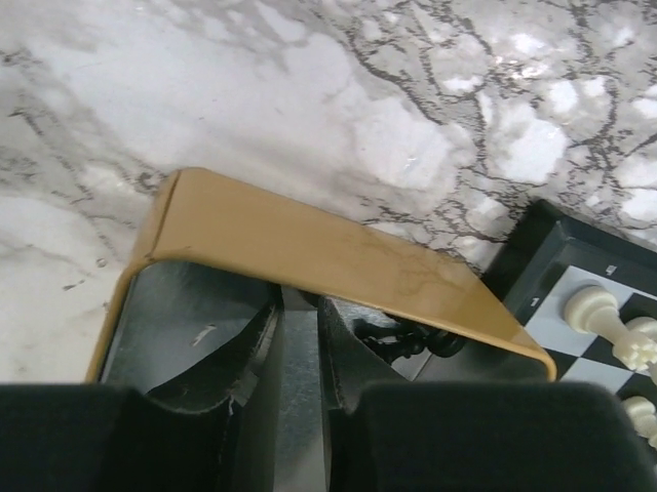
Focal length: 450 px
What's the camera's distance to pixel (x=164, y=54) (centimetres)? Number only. 11.2
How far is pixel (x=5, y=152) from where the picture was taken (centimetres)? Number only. 11.5
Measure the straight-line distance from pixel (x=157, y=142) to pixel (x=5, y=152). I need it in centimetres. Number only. 3.9
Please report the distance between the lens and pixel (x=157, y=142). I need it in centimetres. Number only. 12.1
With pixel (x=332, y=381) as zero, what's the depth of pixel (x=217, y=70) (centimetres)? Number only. 3.6
